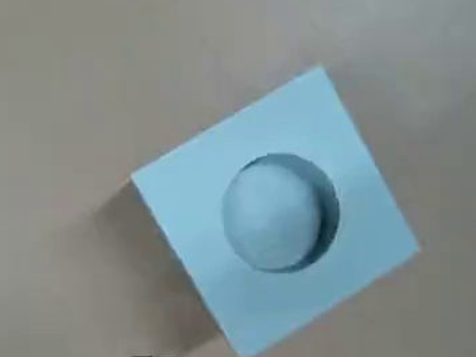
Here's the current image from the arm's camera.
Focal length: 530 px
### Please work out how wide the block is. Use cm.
8.9 centimetres.

